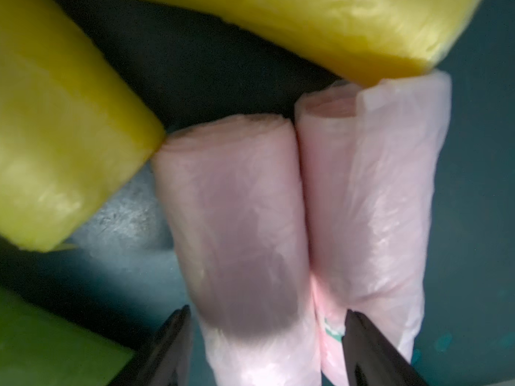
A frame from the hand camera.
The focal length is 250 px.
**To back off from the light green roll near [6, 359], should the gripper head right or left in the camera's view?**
right

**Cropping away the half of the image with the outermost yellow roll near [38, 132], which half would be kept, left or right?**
right

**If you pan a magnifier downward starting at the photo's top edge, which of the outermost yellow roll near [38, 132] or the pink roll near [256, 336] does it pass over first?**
the outermost yellow roll

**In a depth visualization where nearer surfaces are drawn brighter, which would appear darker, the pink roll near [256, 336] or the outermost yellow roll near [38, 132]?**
the pink roll

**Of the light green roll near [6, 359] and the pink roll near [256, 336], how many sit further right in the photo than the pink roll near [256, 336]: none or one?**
none

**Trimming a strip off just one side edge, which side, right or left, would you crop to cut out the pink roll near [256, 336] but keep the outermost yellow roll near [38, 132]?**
right

